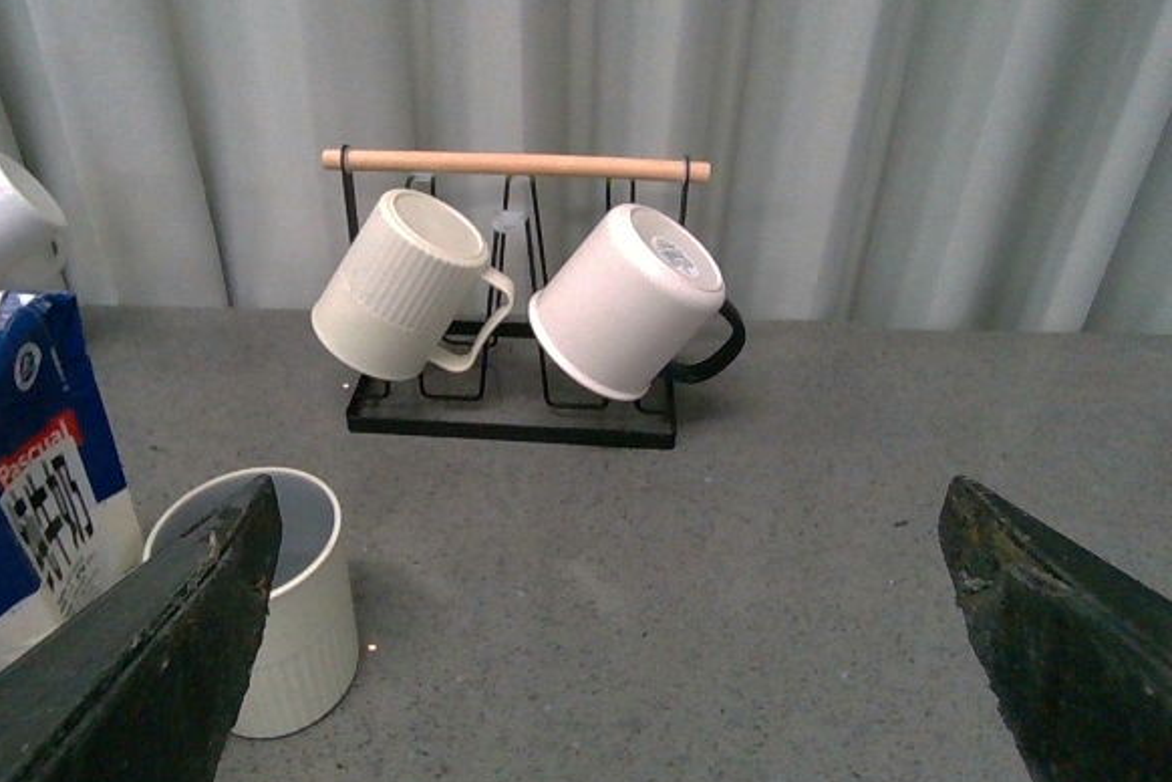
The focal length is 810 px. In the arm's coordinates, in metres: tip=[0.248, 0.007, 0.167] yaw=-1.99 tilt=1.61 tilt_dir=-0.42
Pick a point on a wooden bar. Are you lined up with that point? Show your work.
Wooden bar: pixel (510, 166)
Spot straight below the gripper: below the image
Gap right in the image ≈ -0.024 m
Gap up in the image ≈ 0.422 m
Image right, in the arm's axes = (cos(yaw), sin(yaw)) = (cos(-1.99), sin(-1.99)) = (-0.407, -0.913)
Image up, in the arm's axes = (-sin(yaw), cos(yaw)) = (0.913, -0.407)
Move = gap right × image right + gap up × image up = -0.024 × (-0.407, -0.913) + 0.422 × (0.913, -0.407) = (0.395, -0.150) m
Goal = tip + move = (0.248, 0.007) + (0.395, -0.150) = (0.643, -0.143) m
Length of the move = √(0.395² + (-0.150)²) = 0.423 m
Lined up (within 0.02 m)? 0.423 ≥ 0.02, so no
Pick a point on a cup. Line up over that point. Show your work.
Cup: pixel (309, 645)
Spot straight below the gripper: below the image
Gap right in the image ≈ -0.108 m
Gap up in the image ≈ 0.157 m
Image right, in the arm's axes = (cos(yaw), sin(yaw)) = (cos(-1.99), sin(-1.99)) = (-0.407, -0.913)
Image up, in the arm's axes = (-sin(yaw), cos(yaw)) = (0.913, -0.407)
Move = gap right × image right + gap up × image up = -0.108 × (-0.407, -0.913) + 0.157 × (0.913, -0.407) = (0.187, 0.035) m
Goal = tip + move = (0.248, 0.007) + (0.187, 0.035) = (0.435, 0.042) m
Length of the move = √(0.187² + 0.035²) = 0.190 m
Lined up before the move (within 0.02 m)? 0.190 ≥ 0.02, so no
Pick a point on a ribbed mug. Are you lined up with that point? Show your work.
Ribbed mug: pixel (401, 287)
Spot straight below the gripper: below the image
Gap right in the image ≈ -0.088 m
Gap up in the image ≈ 0.345 m
Image right, in the arm's axes = (cos(yaw), sin(yaw)) = (cos(-1.99), sin(-1.99)) = (-0.407, -0.913)
Image up, in the arm's axes = (-sin(yaw), cos(yaw)) = (0.913, -0.407)
Move = gap right × image right + gap up × image up = -0.088 × (-0.407, -0.913) + 0.345 × (0.913, -0.407) = (0.351, -0.060) m
Goal = tip + move = (0.248, 0.007) + (0.351, -0.060) = (0.599, -0.053) m
Length of the move = √(0.351² + (-0.060)²) = 0.356 m
Lined up (within 0.02 m)? 0.356 ≥ 0.02, so no
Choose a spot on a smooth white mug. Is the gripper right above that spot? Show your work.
Smooth white mug: pixel (627, 303)
Spot straight below the gripper: below the image
Gap right in the image ≈ 0.042 m
Gap up in the image ≈ 0.326 m
Image right, in the arm's axes = (cos(yaw), sin(yaw)) = (cos(-1.99), sin(-1.99)) = (-0.407, -0.913)
Image up, in the arm's axes = (-sin(yaw), cos(yaw)) = (0.913, -0.407)
Move = gap right × image right + gap up × image up = 0.042 × (-0.407, -0.913) + 0.326 × (0.913, -0.407) = (0.281, -0.171) m
Goal = tip + move = (0.248, 0.007) + (0.281, -0.171) = (0.529, -0.164) m
Length of the move = √(0.281² + (-0.171)²) = 0.329 m
Lined up (within 0.02 m)? 0.329 ≥ 0.02, so no
